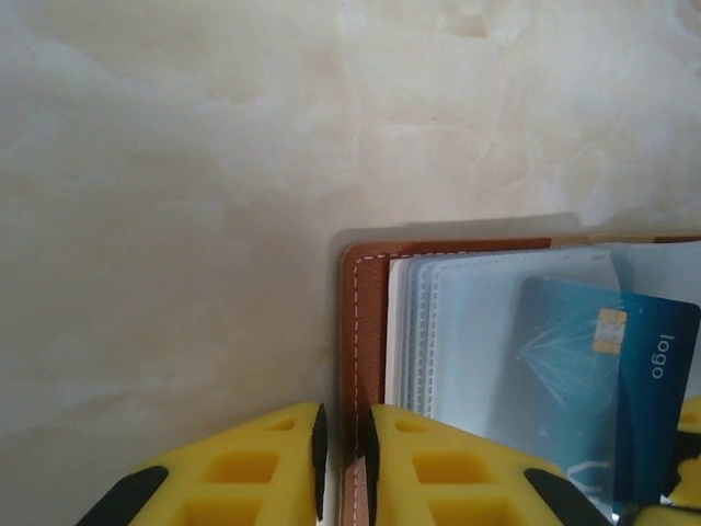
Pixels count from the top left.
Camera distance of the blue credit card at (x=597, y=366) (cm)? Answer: 10.7 cm
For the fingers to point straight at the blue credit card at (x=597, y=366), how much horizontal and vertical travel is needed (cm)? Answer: right 6.3 cm and up 0.2 cm
